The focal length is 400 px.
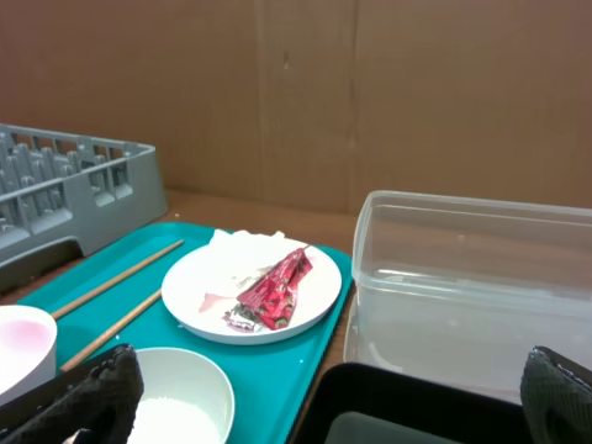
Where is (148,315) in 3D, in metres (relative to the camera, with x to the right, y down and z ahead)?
(-0.144, 0.092, 0.409)

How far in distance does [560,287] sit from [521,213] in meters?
0.102

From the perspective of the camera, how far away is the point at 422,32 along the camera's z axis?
0.503 m

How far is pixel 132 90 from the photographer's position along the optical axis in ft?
2.297

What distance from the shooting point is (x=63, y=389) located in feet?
0.243

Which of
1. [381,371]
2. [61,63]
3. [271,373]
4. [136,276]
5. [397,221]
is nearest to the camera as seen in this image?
[381,371]

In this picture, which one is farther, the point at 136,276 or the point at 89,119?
the point at 89,119

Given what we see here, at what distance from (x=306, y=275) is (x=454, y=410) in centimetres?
22.2

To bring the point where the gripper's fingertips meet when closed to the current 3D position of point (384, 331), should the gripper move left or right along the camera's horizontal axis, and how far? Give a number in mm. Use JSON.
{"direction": "right", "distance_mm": 62}

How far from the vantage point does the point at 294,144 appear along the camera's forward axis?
631 mm

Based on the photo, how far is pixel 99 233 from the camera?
0.538 metres

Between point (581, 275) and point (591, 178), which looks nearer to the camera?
point (581, 275)

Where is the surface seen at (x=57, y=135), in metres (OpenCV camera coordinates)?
(-0.392, -0.144, 0.692)

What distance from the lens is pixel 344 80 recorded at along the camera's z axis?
0.563m

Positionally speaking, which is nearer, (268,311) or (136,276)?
(268,311)

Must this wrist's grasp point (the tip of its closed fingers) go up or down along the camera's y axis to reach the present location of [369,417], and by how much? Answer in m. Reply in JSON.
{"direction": "down", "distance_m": 0.111}

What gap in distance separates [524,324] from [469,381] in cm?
6.8

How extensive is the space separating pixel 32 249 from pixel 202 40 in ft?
1.221

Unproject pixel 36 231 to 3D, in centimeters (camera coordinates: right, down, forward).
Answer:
(-28.6, 1.0, 46.6)

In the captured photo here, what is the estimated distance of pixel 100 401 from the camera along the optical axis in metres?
0.083

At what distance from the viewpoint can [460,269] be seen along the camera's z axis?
1.460 ft

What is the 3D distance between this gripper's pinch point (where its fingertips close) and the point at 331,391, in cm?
21.5

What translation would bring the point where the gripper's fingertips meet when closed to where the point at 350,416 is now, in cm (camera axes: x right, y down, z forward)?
(3.4, 11.1, 20.1)

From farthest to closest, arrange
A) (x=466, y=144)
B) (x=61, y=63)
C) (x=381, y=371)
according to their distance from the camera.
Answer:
(x=61, y=63)
(x=466, y=144)
(x=381, y=371)

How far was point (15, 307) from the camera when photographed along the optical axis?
0.344 meters

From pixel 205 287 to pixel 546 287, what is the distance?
380 mm

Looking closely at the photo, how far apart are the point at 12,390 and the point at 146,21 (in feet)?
1.840
